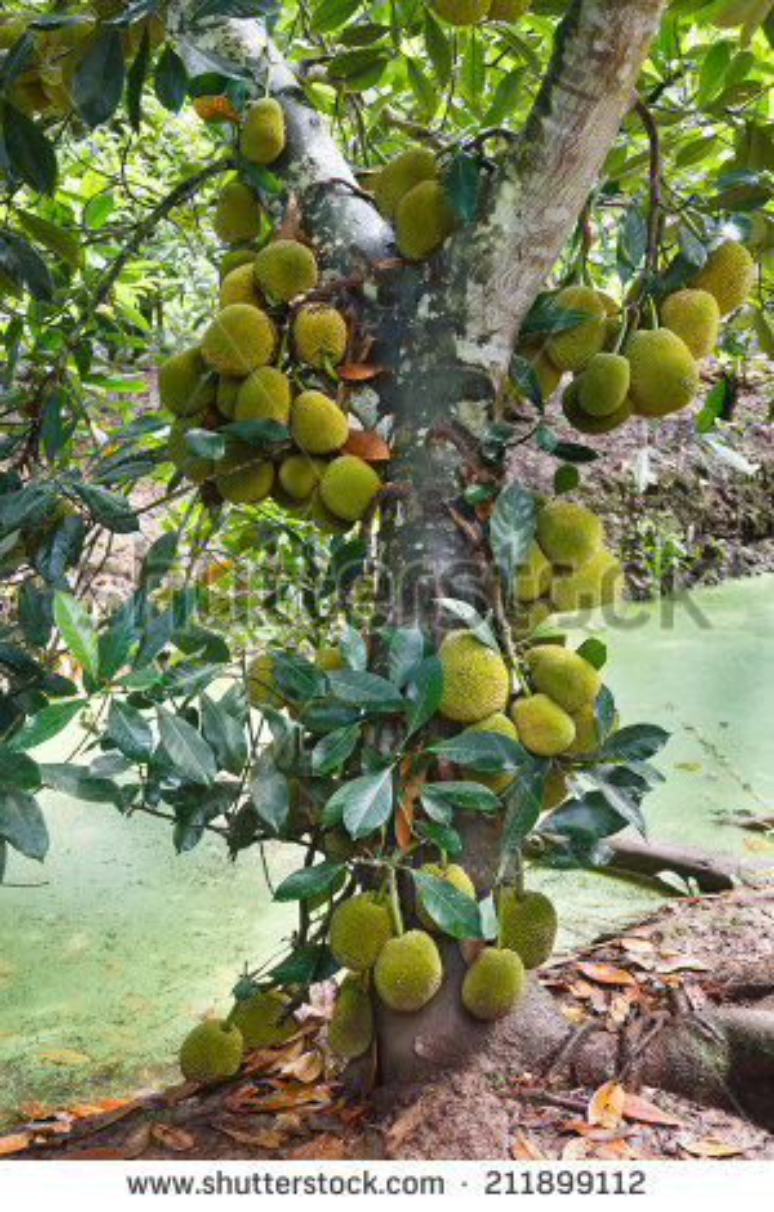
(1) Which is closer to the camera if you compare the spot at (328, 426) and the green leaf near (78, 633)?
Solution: The green leaf near (78, 633).
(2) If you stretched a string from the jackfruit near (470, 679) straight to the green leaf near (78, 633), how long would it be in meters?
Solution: 1.08 metres.
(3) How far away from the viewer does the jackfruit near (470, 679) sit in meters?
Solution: 4.12 metres.
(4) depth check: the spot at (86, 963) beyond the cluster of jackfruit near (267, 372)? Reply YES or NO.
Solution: YES.
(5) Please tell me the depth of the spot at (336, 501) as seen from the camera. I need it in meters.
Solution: 4.43 metres.
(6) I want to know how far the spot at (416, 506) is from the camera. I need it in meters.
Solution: 4.46 metres.
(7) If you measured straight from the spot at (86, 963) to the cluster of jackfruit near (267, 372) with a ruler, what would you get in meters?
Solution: 2.72 metres.
